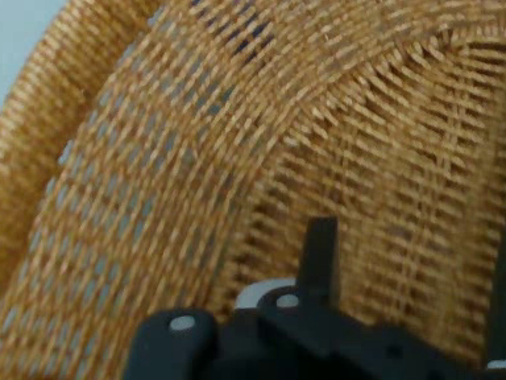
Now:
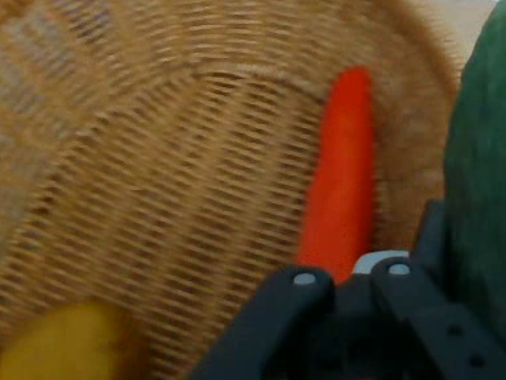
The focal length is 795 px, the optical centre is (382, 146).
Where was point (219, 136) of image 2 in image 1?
[491, 139]
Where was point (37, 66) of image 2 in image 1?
[228, 48]
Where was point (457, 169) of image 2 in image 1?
moved
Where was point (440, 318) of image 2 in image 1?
on the gripper
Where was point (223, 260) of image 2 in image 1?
out of view
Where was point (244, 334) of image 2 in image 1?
on the gripper
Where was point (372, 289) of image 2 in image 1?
on the gripper
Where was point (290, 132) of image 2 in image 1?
out of view
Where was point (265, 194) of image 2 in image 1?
out of view
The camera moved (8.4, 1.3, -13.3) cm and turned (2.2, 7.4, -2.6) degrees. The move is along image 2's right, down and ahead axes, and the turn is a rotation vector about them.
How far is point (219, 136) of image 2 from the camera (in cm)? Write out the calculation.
Match in image 1: (491, 139)
Lens distortion: small
With the camera's turn undone = (491, 139) rotated by (-2.2, -7.4, 2.6) degrees = (387, 172)
Shift in x = 387 - 219 = 168 px
Pixels from centre = 387 - 382 = 5 px
Depth = (focal length · move right - pixels from centre · move ahead) / shift = (795 · 8.4 - 5 · (-13.3)) / 168 = (6678 - (-66.5)) / 168 = 6744.5 / 168 = 40.1 cm
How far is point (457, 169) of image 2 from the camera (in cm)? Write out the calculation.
Match in image 1: it moved, so can't triangulate
Depth by eye ≈ 16.5 cm
